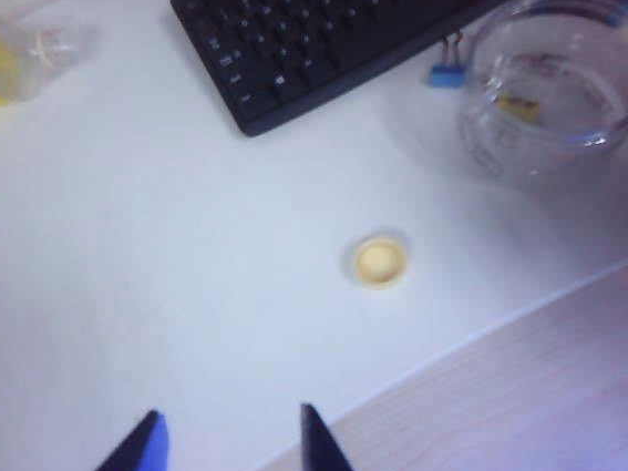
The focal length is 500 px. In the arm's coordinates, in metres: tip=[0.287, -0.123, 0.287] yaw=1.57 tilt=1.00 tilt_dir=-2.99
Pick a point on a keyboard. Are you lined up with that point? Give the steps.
Keyboard: pixel (289, 30)
Where the gripper would land if lowered vertically: (352, 464)
Offset right in the image ≈ -0.029 m
Offset up in the image ≈ 0.291 m
Image right, in the arm's axes = (cos(yaw), sin(yaw)) = (cos(1.57), sin(1.57)) = (0.001, 1.000)
Image up, in the arm's axes = (-sin(yaw), cos(yaw)) = (-1.000, 0.001)
Move = offset right · image right + offset up · image up = -0.029 · (0.001, 1.000) + 0.291 · (-1.000, 0.001) = (-0.291, -0.029) m
Target = tip + move = (0.287, -0.123) + (-0.291, -0.029) = (-0.004, -0.152) m
Length of the move = √((-0.291)² + (-0.029)²) = 0.292 m
Lined up (within 0.02 m)? 0.292 ≥ 0.02, so no
